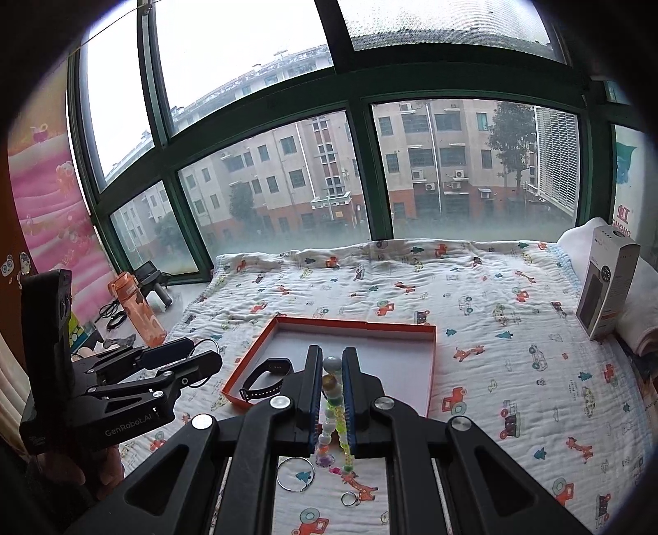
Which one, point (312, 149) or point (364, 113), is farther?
point (312, 149)

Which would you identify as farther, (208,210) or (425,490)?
(208,210)

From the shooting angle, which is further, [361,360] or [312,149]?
[312,149]

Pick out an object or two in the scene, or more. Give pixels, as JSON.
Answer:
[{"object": "pastel bead necklace", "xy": [331, 415]}, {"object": "small ring", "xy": [349, 499]}, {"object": "black smart band", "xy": [265, 380]}]

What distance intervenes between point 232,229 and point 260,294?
0.270m

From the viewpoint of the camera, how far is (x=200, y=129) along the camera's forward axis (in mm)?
531

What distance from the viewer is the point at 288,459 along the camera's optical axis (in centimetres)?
26.3

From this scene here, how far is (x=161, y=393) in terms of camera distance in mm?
112

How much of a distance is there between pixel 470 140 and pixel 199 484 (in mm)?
656

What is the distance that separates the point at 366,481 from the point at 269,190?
67.1 centimetres

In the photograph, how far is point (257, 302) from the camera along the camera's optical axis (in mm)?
591

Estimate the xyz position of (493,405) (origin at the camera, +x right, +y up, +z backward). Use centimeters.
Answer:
(21.4, -15.8, -25.3)

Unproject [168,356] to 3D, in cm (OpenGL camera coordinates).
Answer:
(-14.8, -6.6, -19.1)

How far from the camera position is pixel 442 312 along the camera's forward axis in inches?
16.76

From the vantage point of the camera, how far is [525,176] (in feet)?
1.452

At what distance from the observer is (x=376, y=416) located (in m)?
0.072

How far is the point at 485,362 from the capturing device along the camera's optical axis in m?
0.313

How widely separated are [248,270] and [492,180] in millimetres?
706
